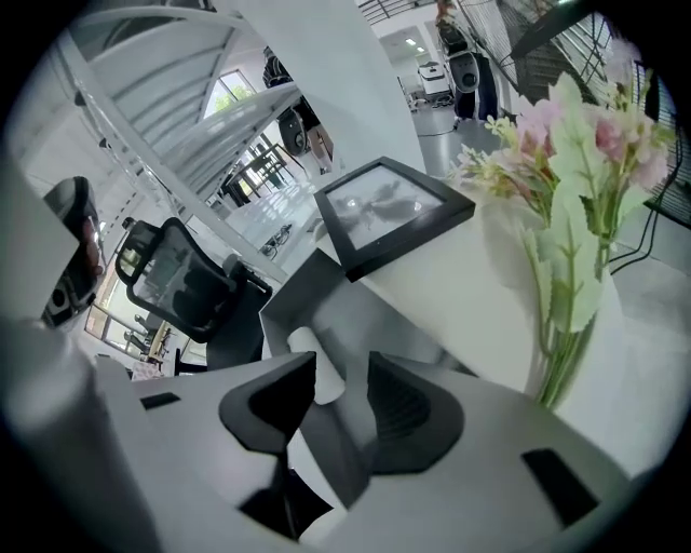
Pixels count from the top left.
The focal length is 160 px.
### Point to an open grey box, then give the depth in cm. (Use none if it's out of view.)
(362, 314), 19cm

